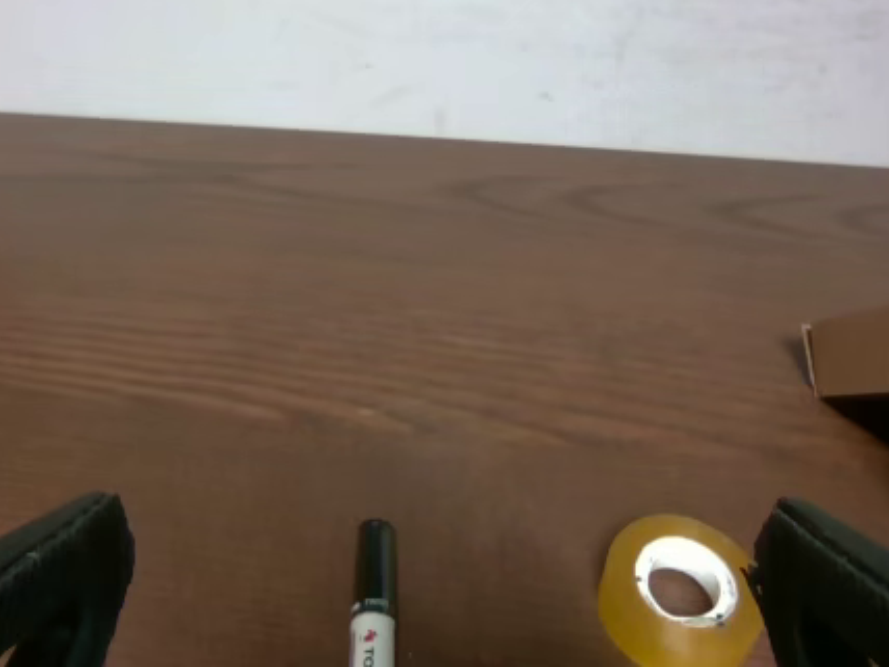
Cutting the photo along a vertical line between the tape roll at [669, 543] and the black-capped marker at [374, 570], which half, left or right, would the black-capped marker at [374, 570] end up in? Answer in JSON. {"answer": "left"}
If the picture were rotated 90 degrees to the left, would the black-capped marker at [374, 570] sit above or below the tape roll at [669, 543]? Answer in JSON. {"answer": "below"}
